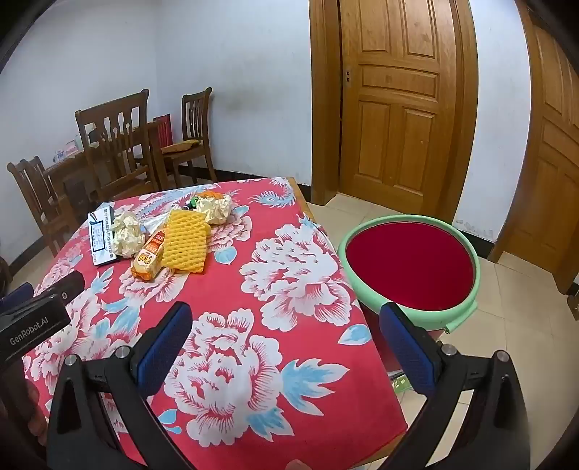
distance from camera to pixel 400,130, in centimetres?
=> Estimated at 121.0 cm.
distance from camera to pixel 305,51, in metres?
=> About 1.021 m.
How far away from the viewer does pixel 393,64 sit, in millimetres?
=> The depth is 977 mm.
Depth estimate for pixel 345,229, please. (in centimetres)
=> I'd estimate 133.2 cm.
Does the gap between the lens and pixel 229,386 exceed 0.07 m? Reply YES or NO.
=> YES
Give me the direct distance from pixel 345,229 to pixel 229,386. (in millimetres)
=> Roughly 1260 mm in a straight line.
